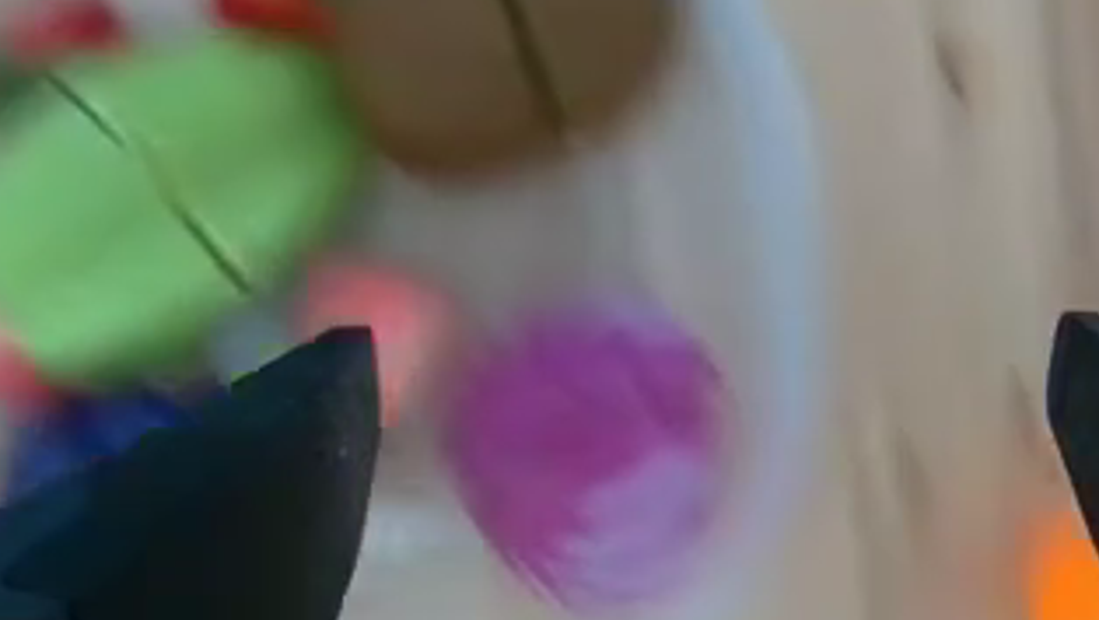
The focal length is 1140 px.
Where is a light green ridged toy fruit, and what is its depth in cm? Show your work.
Location: (155, 190)
Edges: (67, 63), (244, 303)
Size in the image = √((244 − 67)² + (303 − 63)²) = 298 px
True size ≈ 5.5 cm
Distance from the camera = focal length × true size ÷ size in the image = 1140 × 5.5 ÷ 298 = 21.0 cm
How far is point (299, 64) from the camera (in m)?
0.209
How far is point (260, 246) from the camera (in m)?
0.199
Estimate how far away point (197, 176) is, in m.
0.195
